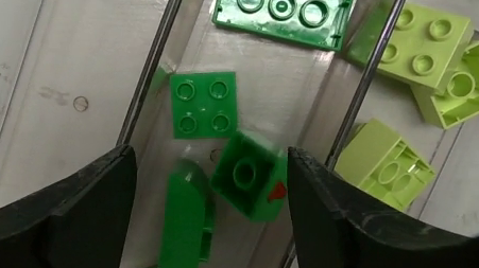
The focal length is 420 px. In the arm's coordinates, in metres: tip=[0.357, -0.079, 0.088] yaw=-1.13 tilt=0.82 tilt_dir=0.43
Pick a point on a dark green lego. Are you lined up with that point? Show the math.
Dark green lego: pixel (188, 212)
Spot straight below the gripper: (213, 137)
Error right in the picture ~ -0.012 m
Error up in the picture ~ -0.034 m
Picture right, in the arm's axes = (cos(yaw), sin(yaw)) = (cos(-1.13), sin(-1.13)) = (0.427, -0.904)
Picture up, in the arm's axes = (-sin(yaw), cos(yaw)) = (0.904, 0.427)
Move = error right * picture right + error up * picture up = -0.012 * (0.427, -0.904) + (-0.034) * (0.904, 0.427) = (-0.036, -0.004) m
Goal = tip + move = (0.357, -0.079) + (-0.036, -0.004) = (0.321, -0.083) m
Length of the move = sqrt((-0.036)**2 + (-0.004)**2) = 0.036 m
Lined up (within 0.02 m)? 0.036 >= 0.02, so no
